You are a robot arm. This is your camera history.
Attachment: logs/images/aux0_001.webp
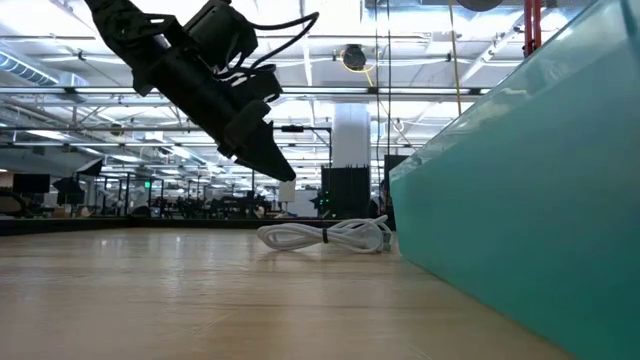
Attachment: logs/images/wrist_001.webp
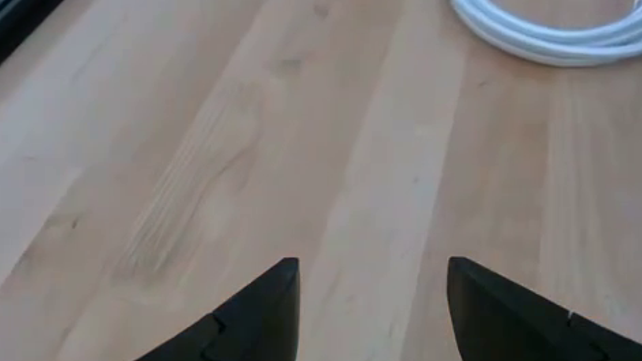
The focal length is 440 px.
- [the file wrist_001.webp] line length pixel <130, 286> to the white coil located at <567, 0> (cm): 30.1
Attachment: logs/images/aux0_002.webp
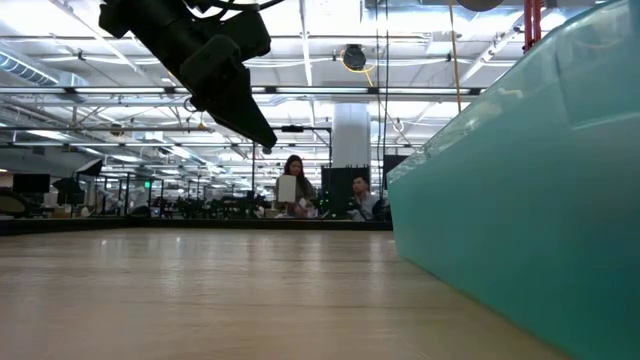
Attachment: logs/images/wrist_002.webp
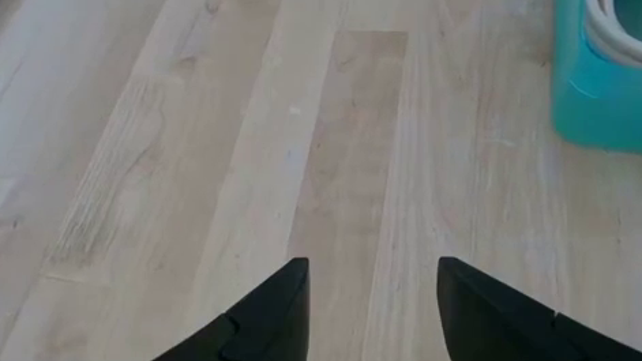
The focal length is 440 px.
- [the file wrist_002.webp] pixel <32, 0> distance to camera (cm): 37.5
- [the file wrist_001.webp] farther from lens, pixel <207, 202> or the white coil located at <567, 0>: white coil located at <567, 0>
